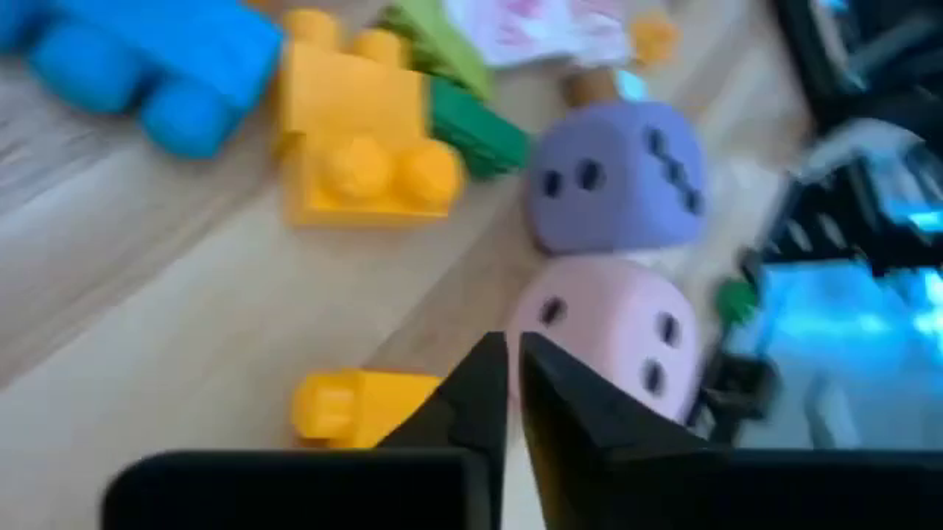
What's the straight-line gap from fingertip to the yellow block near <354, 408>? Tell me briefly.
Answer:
That's about 4.2 inches.
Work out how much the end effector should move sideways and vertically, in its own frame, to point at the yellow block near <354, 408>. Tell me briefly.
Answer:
Move 2.3 inches left and 2.5 inches down.
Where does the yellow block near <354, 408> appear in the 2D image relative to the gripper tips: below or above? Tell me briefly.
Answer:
The yellow block near <354, 408> appears below the gripper tips in the 2D image.
